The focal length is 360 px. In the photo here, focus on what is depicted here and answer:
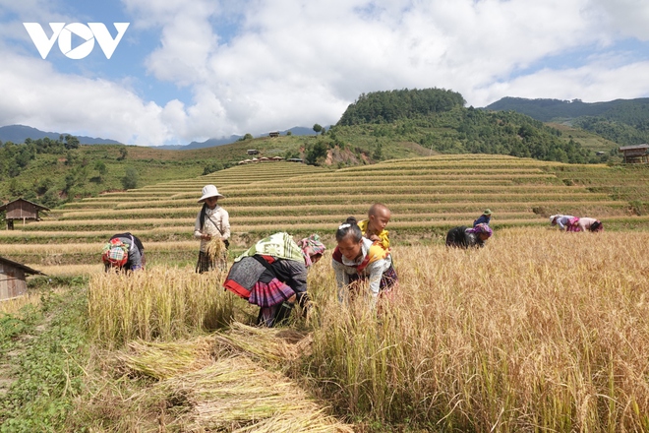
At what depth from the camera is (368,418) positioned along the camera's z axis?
229 centimetres

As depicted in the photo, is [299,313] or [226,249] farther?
[226,249]

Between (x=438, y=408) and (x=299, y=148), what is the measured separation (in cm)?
6353

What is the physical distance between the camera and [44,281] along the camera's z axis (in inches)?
556

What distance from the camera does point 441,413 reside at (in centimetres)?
214

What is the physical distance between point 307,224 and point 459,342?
19.1 metres

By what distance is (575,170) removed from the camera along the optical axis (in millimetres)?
33562

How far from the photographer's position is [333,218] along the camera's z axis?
22438mm

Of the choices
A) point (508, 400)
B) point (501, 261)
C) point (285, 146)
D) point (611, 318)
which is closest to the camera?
point (508, 400)

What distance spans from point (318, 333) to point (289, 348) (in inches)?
14.7

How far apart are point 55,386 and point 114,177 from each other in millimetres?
58854

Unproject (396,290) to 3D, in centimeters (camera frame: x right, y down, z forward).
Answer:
(63, 65, 314)

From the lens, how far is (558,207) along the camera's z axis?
24.1m

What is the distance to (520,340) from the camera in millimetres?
2293

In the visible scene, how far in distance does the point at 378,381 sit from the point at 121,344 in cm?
276

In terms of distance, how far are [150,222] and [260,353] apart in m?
21.8

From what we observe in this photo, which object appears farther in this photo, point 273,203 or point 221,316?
point 273,203

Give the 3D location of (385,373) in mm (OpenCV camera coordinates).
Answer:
(401, 1024, 2340)

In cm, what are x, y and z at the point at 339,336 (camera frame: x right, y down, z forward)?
(11, 87, 260)

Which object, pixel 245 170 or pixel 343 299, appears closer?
pixel 343 299

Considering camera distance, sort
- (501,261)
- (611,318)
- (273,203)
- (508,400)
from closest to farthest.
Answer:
(508,400) < (611,318) < (501,261) < (273,203)

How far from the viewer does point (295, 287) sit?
3.65 meters

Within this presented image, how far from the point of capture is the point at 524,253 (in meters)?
6.20
